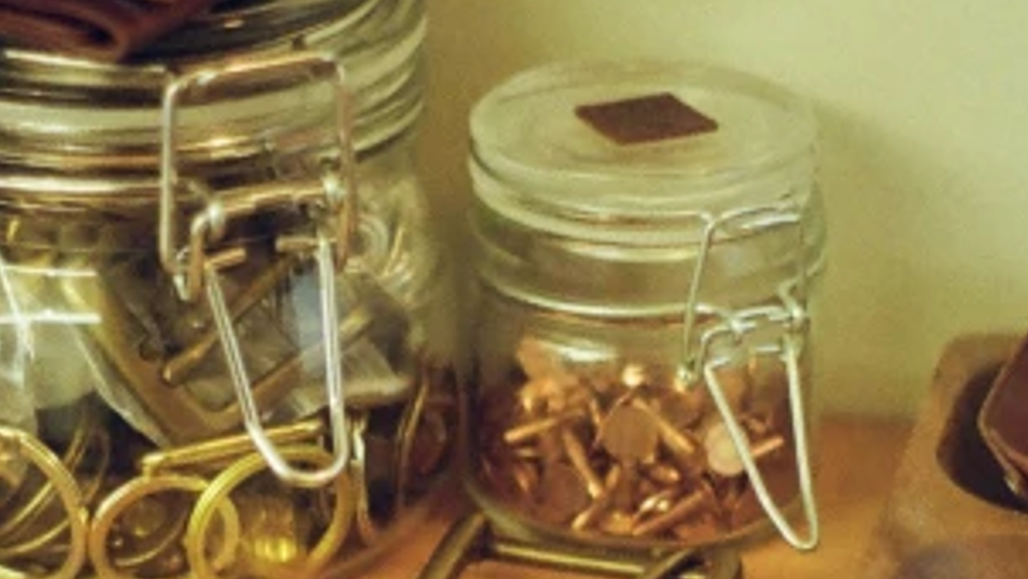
**Question:** how long is the thing, the jar metal clasp lid @ (250, 202)
[millimeters] Reply in plain English.
**Answer:** Looks like 67 millimeters.

**Question:** The jar metal clasp lid @ (250, 202) width, in millimeters? Reply in plain English.
**Answer:** 30 millimeters

**Question:** Say the depth of the glass jar @ (165, 294). [millimeters] Reply in plain English.
**Answer:** 614 millimeters or so.

**Question:** Say the depth of the jar metal clasp lid @ (250, 202). [millimeters] Reply in plain English.
**Answer:** Approximately 602 millimeters.

